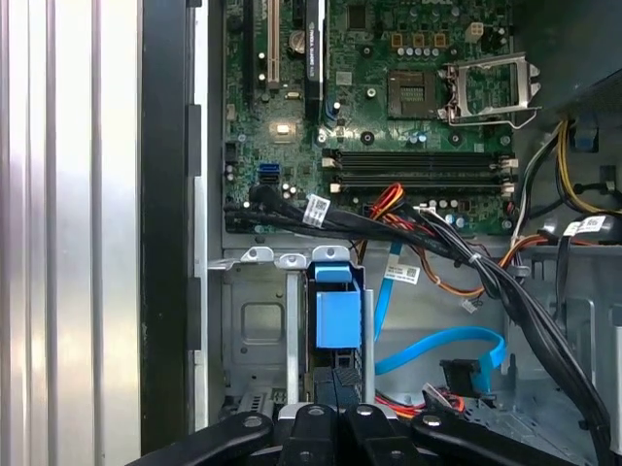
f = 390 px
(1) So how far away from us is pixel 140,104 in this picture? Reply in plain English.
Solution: About 16.3cm from the camera.
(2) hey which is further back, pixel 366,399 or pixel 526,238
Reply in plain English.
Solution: My answer is pixel 526,238.
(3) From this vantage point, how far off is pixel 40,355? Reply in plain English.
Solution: It's about 33.1cm away.
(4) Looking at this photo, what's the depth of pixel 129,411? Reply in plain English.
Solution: The camera is 33.3cm from pixel 129,411.
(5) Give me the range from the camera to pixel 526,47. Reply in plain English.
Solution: Estimated at 31.8cm.
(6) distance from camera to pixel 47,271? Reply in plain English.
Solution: Its depth is about 33.3cm.
